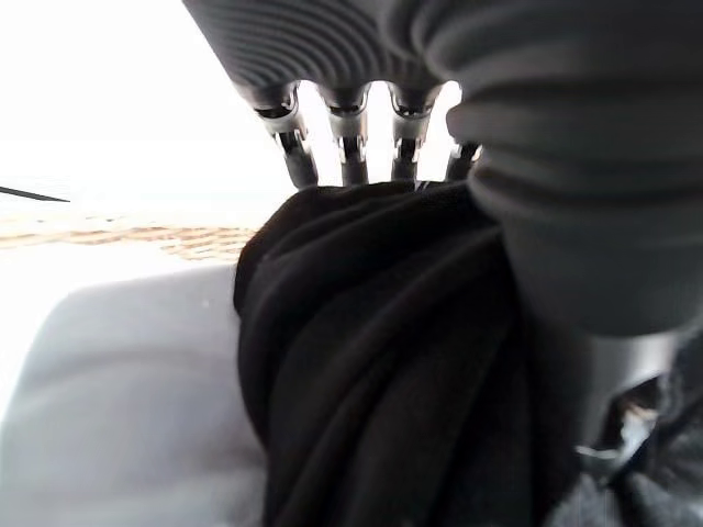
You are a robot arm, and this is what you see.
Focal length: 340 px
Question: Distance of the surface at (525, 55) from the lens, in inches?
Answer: 1.9 inches

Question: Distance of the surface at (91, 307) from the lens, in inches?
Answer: 6.1 inches

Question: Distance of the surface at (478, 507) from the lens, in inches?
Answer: 2.5 inches

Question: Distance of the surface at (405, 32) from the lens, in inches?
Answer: 2.6 inches

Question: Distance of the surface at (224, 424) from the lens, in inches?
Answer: 4.8 inches

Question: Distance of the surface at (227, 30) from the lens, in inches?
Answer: 2.9 inches

